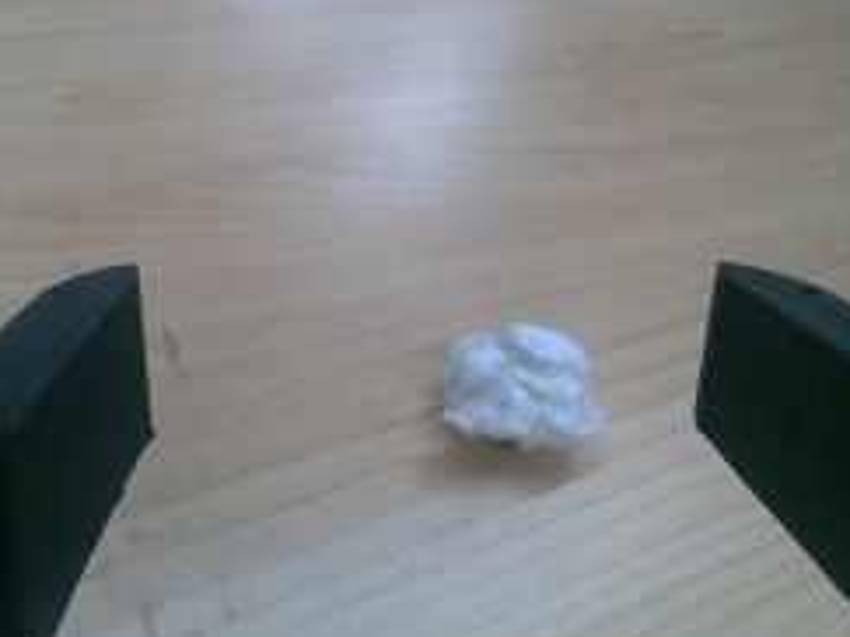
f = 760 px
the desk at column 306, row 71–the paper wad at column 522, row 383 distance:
17.3 centimetres
